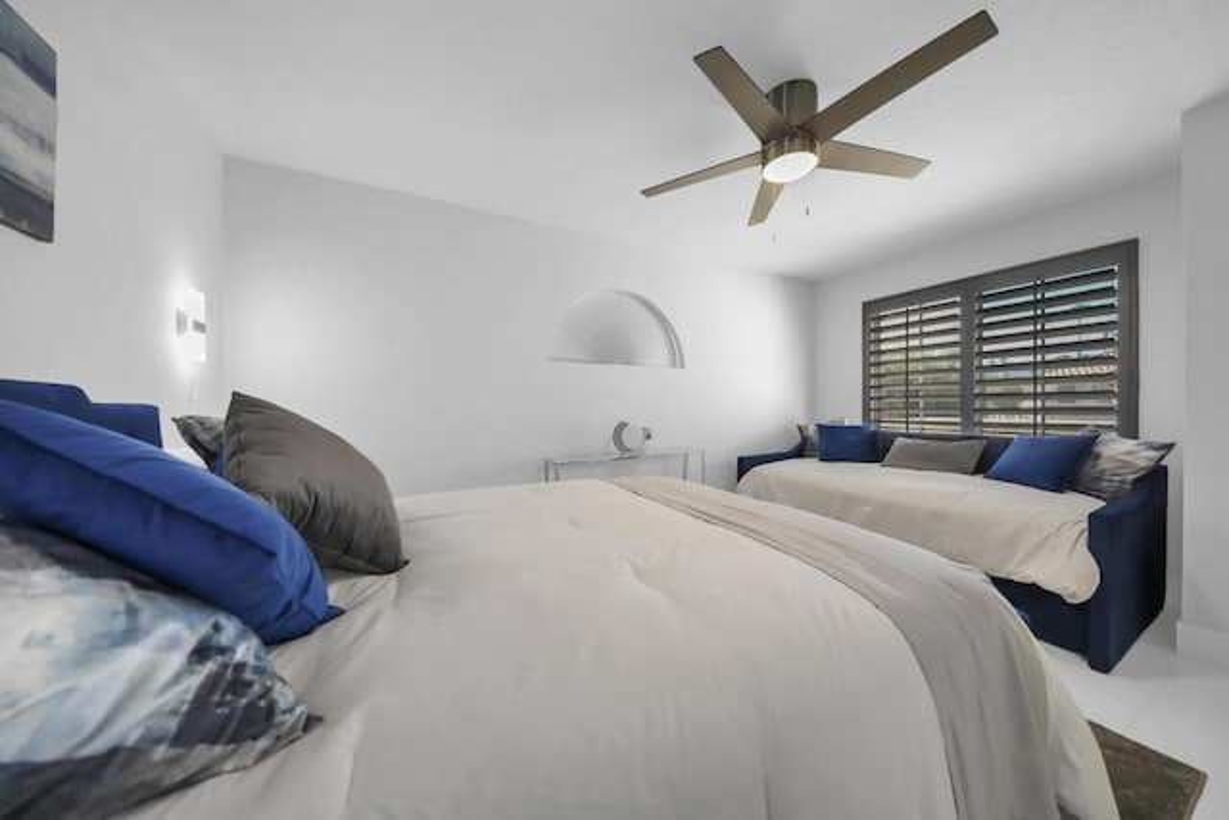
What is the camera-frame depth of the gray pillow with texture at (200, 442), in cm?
139.0
